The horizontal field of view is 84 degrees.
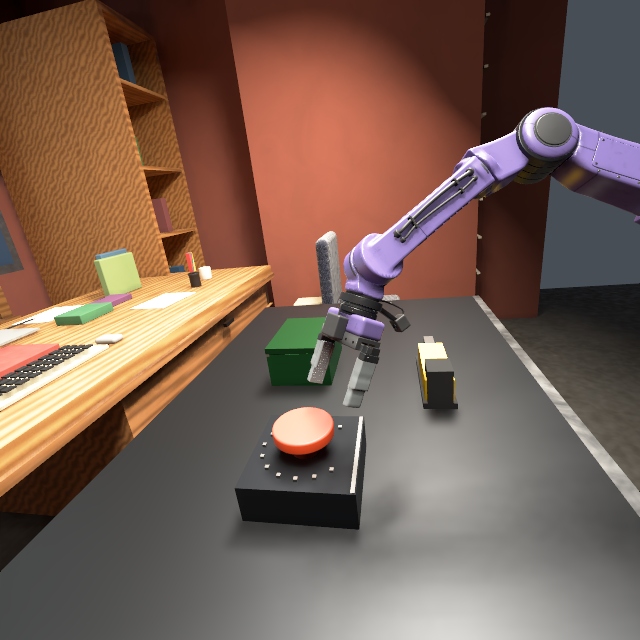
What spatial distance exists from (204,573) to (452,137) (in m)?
2.744

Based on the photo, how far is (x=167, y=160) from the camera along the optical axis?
3079 millimetres

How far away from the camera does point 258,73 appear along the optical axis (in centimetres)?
251.0

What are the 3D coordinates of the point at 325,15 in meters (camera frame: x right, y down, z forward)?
(0.036, -1.995, 2.324)

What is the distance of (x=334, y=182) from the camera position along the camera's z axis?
2675 mm

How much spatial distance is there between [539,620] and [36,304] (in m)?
3.765

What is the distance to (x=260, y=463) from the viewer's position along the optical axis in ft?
1.862

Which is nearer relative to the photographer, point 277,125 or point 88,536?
point 88,536

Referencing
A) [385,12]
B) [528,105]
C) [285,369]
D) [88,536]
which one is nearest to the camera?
[88,536]

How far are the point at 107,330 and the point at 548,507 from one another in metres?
1.731

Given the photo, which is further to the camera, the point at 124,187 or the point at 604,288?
the point at 604,288

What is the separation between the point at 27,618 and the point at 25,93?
10.995 feet

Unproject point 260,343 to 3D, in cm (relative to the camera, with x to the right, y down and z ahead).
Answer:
(-20.4, 8.1, 121.6)

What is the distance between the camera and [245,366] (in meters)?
1.059

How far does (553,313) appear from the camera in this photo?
3.159 m

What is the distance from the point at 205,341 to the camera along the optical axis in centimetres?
180.0

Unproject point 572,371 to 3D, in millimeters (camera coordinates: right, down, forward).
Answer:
(1600, 326, 2248)

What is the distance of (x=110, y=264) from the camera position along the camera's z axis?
7.328ft

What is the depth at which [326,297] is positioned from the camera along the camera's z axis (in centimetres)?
223.6

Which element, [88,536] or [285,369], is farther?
[285,369]

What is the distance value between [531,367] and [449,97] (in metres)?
2.212

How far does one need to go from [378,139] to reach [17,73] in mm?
2572

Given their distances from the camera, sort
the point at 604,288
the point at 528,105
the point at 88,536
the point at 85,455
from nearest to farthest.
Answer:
the point at 88,536 → the point at 85,455 → the point at 528,105 → the point at 604,288
